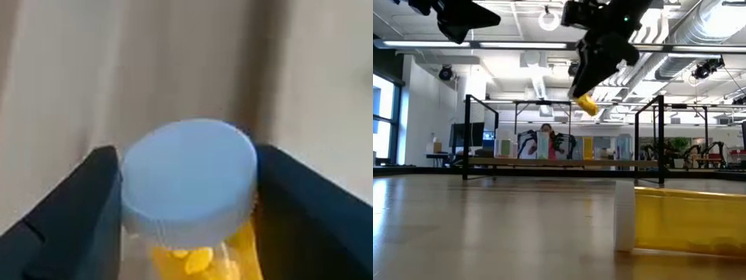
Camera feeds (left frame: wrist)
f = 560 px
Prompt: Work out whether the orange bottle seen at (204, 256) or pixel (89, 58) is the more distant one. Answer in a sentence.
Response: Measured from the camera, the farther of the orange bottle seen at (204, 256) and pixel (89, 58) is pixel (89, 58).

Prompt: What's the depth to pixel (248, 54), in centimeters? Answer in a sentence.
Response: The estimated depth of pixel (248, 54) from the camera is 30.4 cm.

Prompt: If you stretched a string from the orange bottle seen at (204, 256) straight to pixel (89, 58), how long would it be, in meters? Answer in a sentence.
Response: The real-world distance between the orange bottle seen at (204, 256) and pixel (89, 58) is approximately 0.174 m.

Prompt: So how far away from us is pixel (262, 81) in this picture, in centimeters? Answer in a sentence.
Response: From where the picture was taken, pixel (262, 81) is about 30.9 cm away.

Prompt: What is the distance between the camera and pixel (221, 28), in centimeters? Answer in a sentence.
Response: From where the picture was taken, pixel (221, 28) is about 29.5 cm away.

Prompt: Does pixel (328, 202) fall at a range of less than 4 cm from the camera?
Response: No.

